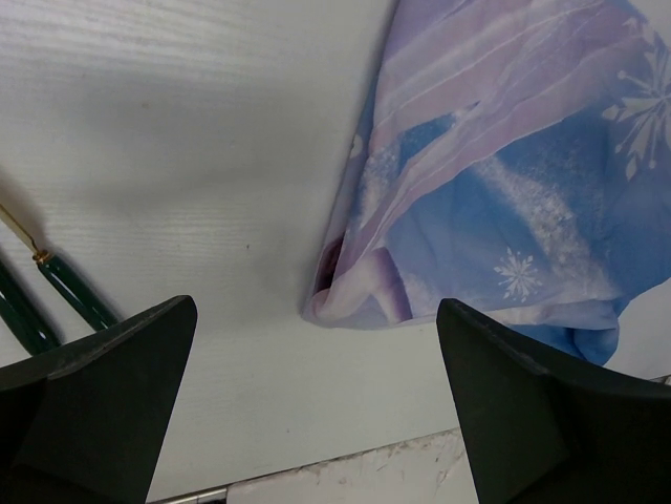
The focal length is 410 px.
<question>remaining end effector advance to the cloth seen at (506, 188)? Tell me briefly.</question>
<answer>0.134 m from the fingertips.</answer>
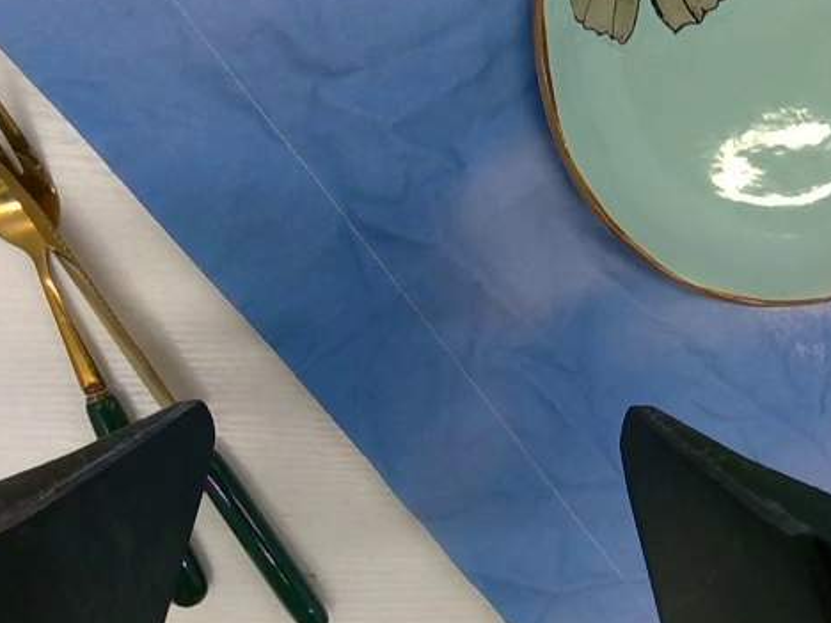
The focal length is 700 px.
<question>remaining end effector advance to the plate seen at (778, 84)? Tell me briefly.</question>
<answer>0.149 m from the fingertips.</answer>
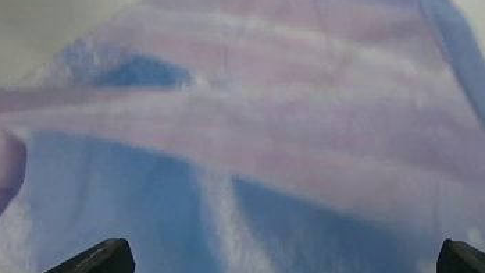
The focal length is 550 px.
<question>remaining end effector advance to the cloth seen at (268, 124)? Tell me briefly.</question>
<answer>0.121 m from the fingertips.</answer>
